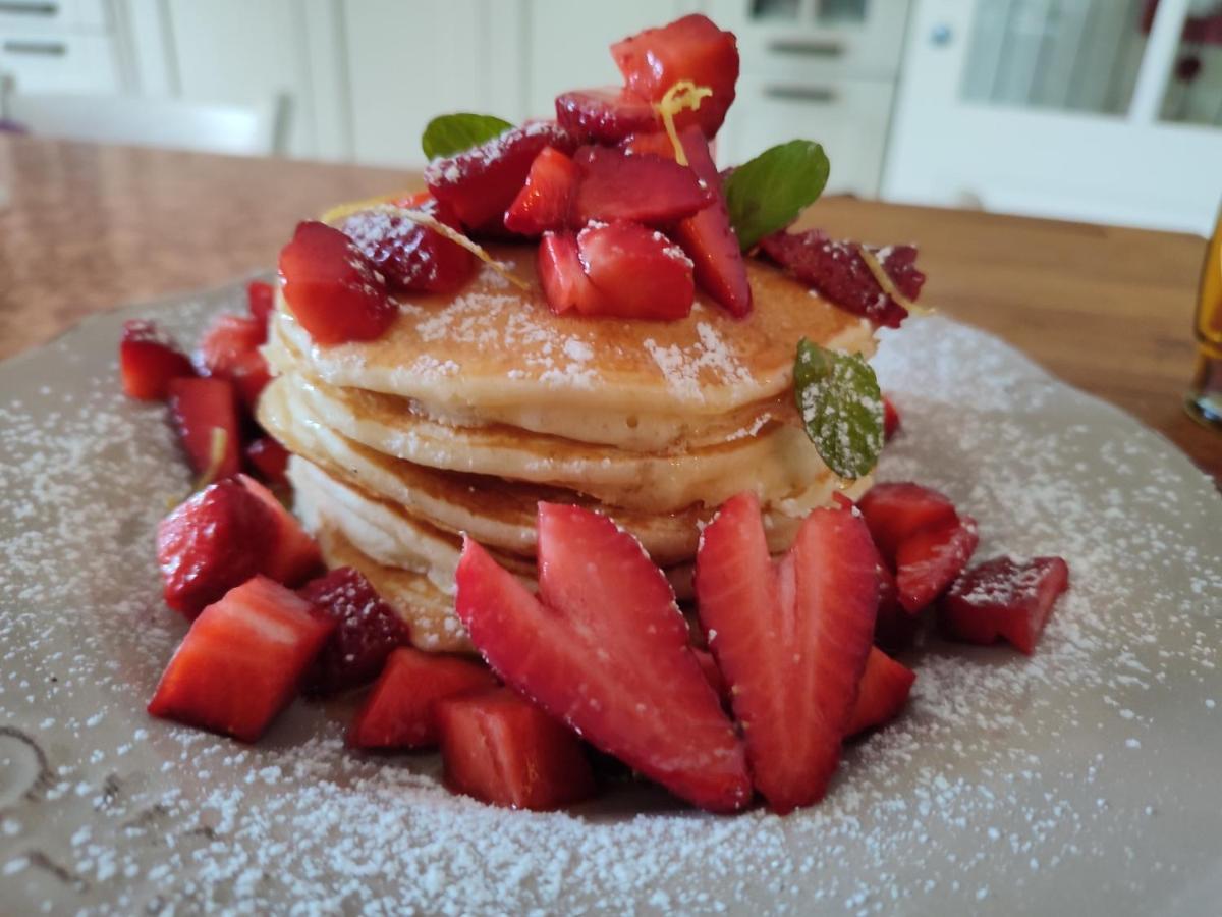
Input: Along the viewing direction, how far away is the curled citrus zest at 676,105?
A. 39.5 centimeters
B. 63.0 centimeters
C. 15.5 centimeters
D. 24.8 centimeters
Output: D
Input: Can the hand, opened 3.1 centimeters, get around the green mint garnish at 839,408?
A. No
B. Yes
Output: B
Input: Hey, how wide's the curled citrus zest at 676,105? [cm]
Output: 0.7 centimeters
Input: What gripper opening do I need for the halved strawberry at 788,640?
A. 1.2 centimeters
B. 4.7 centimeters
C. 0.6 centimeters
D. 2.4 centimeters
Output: D
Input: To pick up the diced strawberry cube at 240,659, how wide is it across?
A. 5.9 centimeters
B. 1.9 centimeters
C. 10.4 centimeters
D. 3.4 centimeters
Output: B
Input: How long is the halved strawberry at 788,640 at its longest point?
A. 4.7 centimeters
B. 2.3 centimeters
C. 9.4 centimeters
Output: A
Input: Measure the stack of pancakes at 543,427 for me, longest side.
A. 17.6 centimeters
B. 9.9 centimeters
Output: B
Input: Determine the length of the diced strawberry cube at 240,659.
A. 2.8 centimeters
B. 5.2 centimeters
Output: A
